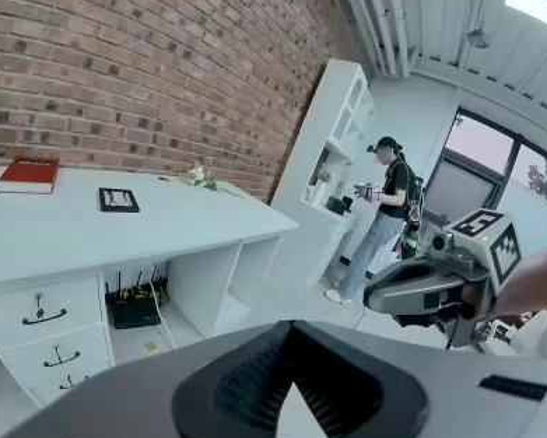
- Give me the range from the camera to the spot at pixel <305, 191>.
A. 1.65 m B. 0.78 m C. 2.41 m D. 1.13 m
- A
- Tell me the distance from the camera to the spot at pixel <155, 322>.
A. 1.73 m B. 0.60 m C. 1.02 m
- C
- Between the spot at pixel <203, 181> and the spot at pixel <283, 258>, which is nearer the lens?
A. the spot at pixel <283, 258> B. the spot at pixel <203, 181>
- B
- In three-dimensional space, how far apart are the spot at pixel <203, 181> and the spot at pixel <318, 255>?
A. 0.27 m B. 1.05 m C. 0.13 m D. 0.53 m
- B
